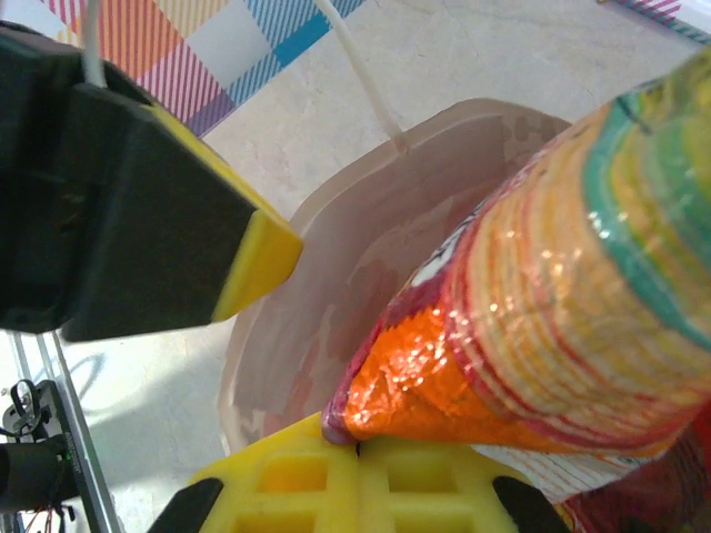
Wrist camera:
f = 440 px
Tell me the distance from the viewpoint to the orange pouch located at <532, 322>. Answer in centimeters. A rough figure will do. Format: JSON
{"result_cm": 6}
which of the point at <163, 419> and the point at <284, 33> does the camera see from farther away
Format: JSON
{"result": "point at <284, 33>"}
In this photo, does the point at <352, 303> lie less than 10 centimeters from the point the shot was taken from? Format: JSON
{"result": false}
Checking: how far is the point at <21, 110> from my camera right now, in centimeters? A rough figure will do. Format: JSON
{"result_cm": 8}
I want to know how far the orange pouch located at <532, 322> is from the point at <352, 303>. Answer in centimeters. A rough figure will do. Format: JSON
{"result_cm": 15}
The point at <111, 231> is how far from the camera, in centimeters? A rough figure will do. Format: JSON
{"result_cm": 10}
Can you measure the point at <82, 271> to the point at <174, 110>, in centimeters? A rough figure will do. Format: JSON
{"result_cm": 55}
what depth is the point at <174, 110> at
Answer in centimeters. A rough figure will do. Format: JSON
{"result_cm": 59}
